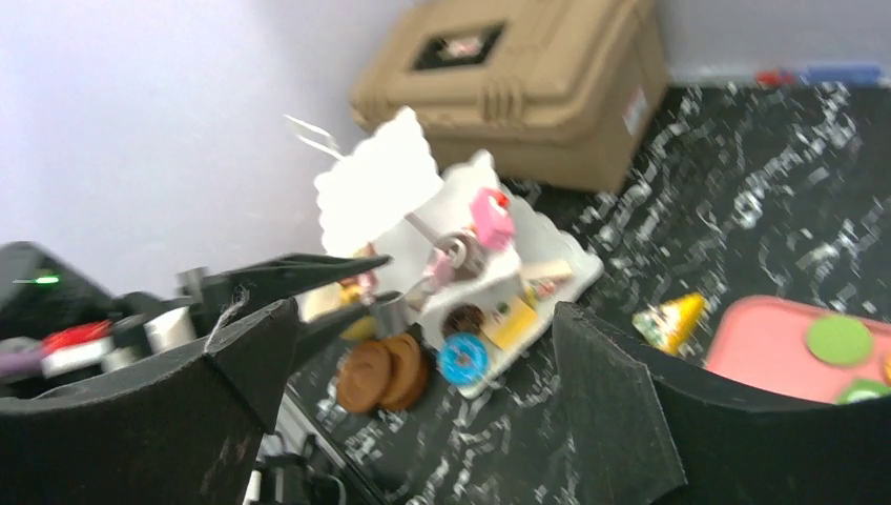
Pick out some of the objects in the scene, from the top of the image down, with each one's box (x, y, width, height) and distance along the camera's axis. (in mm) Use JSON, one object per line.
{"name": "tan plastic case", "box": [351, 0, 317, 193], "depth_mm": 471}
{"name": "white toy tray", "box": [302, 152, 301, 246], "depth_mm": 649}
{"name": "pink toy figure", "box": [471, 188, 44, 63], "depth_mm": 491}
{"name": "yellow toy block", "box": [633, 292, 72, 63], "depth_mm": 465}
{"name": "pink tray", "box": [705, 296, 186, 107], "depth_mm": 441}
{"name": "yellow toy block", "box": [482, 297, 56, 53], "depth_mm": 583}
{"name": "green toy disc", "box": [806, 315, 67, 51], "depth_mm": 398}
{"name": "blue toy donut", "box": [438, 332, 51, 55], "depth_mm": 587}
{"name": "brown round coaster", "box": [380, 334, 49, 77], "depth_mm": 647}
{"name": "brown round coaster", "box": [336, 341, 56, 72], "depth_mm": 685}

